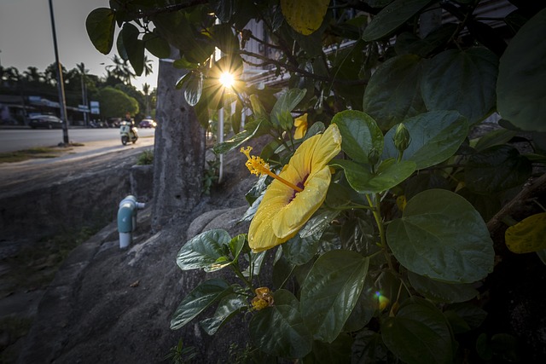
Give the 3D distance separating the metal water pipe at pixel [127, 219] and the hibiscus petal at pixel [302, 205]. Measure in centimetres. Roughly is fine. Reply in plain English.
It comes to 188cm.
Is the plant stem at pixel [380, 228] or is the green leaf at pixel [442, 238] the farther one from the camera? Reply in plain English.
I'd go with the plant stem.
Measure how far the spot at [200, 66] and the plant stem at pixel [380, 228] are from each other. Measure in centimetres. Roughly is fine. Reply in plain English.
roughly 39cm
Need depth of the hibiscus petal at pixel [302, 205] from the camera. Measure in centimetres. Roughly is fine. Reply in plain English.
I'd say 29cm.
Would the metal water pipe be more than 100cm from the camera in this shot? Return a boolean.
true
how far between the spot at [520, 166] and the spot at [449, 210]
Measure in centimetres. Roughly is fine. Reply in plain English.
Straight line: 14cm.
Work out how far the spot at [531, 115] is from the camera's viewpoint. Measure in centimetres. Roughly is fine. Reply in plain English.
The depth is 24cm.
How far does the camera sit from the spot at [520, 166] in centimetres? Roughly is fine. Reply in plain English.
The spot at [520, 166] sits about 38cm away.
